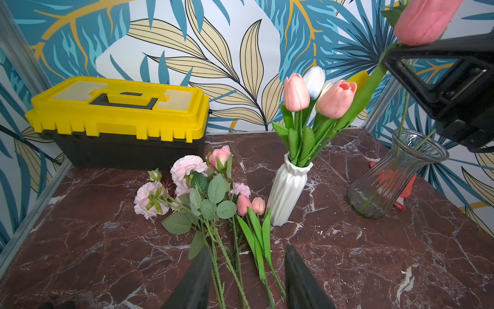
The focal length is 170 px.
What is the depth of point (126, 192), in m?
0.432
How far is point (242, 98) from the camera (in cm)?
63.2
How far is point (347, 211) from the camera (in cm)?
48.2
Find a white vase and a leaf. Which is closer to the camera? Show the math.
White vase: pixel (290, 179), depth ≈ 32.6 cm
Leaf: pixel (251, 60), depth ≈ 56.0 cm
Compare the depths: 32.6 < 56.0
Closer to the camera: white vase
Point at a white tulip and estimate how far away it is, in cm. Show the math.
Position in the image: (314, 77)
Edges: (311, 67), (320, 92)
Size in pixels = √((320 − 311)² + (92 − 67)²) = 27 px
Physical size ≈ 3.6 cm
Distance = focal length × physical size / size in pixels = 170 × 3.6 / 27 = 22.7 cm
